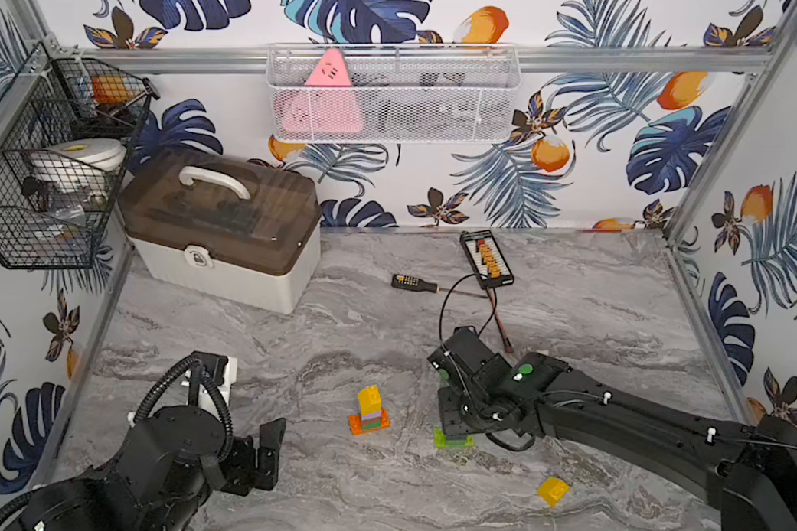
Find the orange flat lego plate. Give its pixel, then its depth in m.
(379, 421), 0.940 m
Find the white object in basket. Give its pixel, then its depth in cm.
(83, 163), 81.1 cm
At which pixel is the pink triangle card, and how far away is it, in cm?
(325, 106), 88.6 cm
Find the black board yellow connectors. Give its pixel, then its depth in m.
(486, 255), 1.167 m
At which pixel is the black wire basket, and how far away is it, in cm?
(41, 172), 81.5 cm
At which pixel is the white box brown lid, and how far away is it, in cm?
(236, 226), 100.7 cm
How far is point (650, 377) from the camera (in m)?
1.016
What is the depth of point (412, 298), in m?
1.117
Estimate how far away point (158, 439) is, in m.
0.452
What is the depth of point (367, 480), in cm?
89.7
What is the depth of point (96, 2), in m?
0.886
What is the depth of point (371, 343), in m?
1.053
